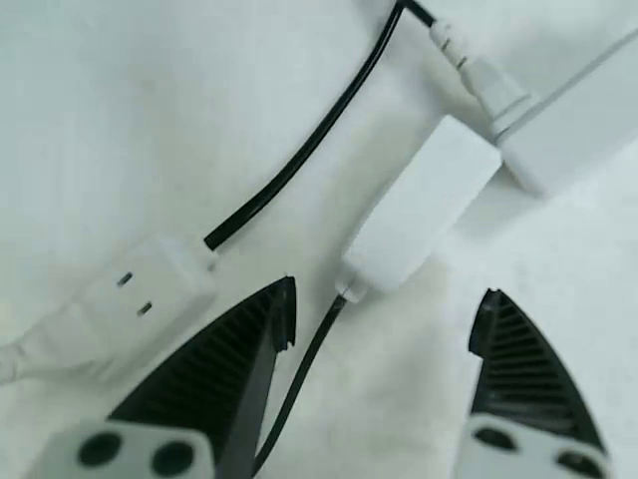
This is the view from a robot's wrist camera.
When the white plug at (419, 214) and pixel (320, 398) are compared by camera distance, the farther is pixel (320, 398).
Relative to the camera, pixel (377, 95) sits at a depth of 154 mm.
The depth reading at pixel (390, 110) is 153 mm.
